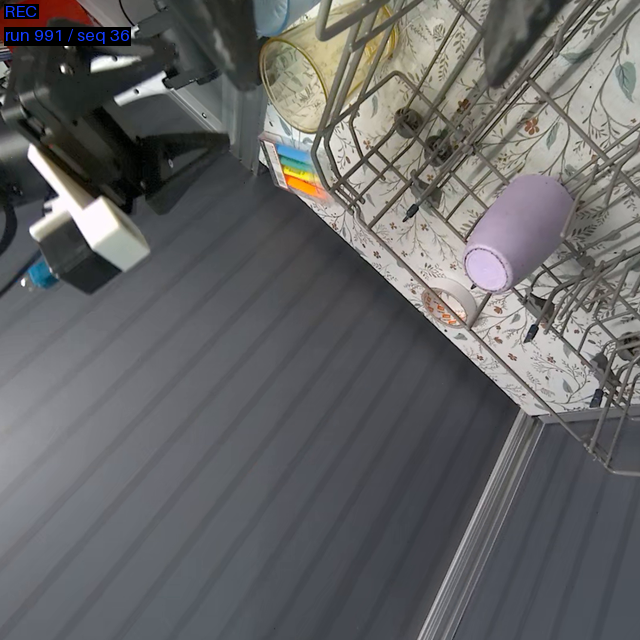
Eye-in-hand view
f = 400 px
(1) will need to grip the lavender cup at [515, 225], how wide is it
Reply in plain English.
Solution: In reality, the lavender cup at [515, 225] is 7.1 centimetres wide.
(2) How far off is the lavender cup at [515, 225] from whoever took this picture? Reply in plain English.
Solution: The lavender cup at [515, 225] appears at a camera distance of 36.8 centimetres.
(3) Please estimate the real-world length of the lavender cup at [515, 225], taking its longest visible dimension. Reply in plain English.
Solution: The maximum extent of the lavender cup at [515, 225] is roughly 12.6 centimetres.
